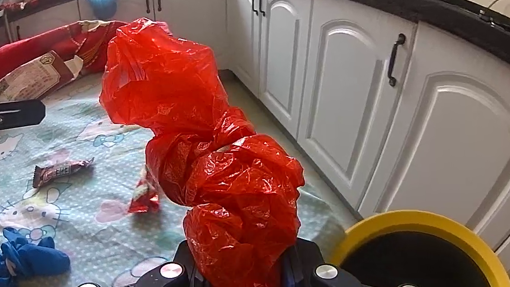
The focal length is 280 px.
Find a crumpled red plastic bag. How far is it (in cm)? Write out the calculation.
Pixel: (205, 142)
Endpoints: (163, 192), (268, 136)
Apparent size = √((268 - 163)² + (192 - 136)²) = 119 px
Real size ≈ 4.9 cm
Distance = focal length · real size / apparent size = 280 · 4.9 / 119 = 11.5 cm
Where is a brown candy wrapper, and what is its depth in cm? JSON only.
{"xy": [63, 169], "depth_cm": 26.4}
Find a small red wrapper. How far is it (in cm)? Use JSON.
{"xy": [144, 201], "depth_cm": 23.7}
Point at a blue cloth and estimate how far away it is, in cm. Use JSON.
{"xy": [20, 260], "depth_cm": 16.2}
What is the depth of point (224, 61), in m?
1.631
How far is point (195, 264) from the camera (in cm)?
8.4
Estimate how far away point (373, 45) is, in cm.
59.3
